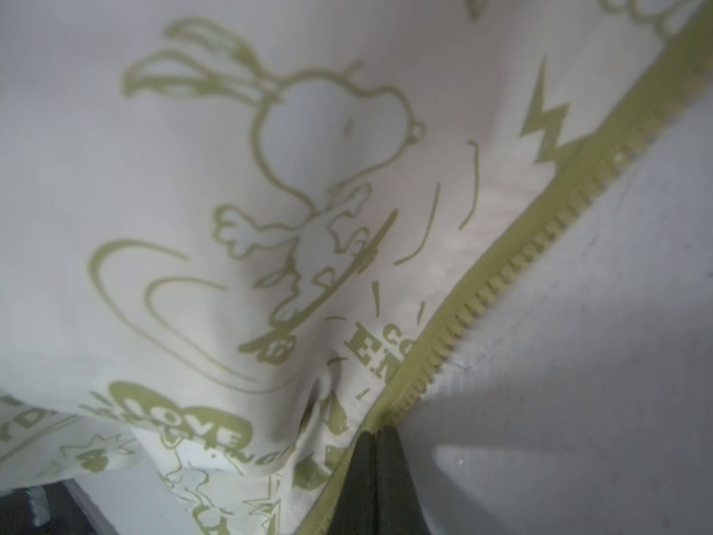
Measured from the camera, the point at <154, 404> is 67mm away.
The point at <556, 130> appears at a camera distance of 58mm.
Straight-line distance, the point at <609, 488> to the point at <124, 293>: 103mm.
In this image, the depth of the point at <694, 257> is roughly 52mm.
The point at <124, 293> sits 52mm from the camera.
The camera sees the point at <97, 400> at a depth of 66mm.
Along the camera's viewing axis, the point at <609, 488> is 62mm out.
